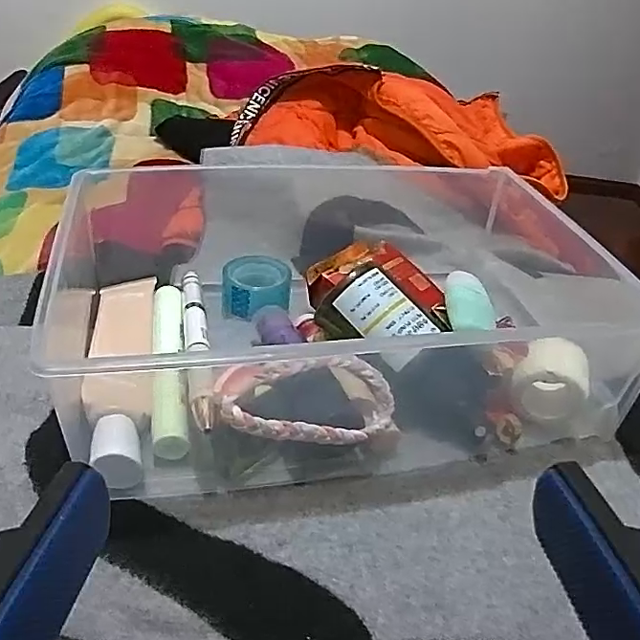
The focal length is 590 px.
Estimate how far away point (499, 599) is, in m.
0.190
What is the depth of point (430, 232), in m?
0.360
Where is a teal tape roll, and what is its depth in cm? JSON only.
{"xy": [255, 281], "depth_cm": 32.7}
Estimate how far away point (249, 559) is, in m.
0.196
